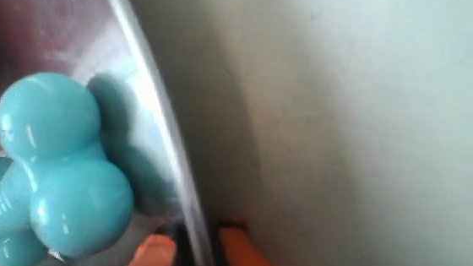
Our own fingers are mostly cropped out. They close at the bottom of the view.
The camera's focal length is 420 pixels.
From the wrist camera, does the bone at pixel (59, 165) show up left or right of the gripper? Left.
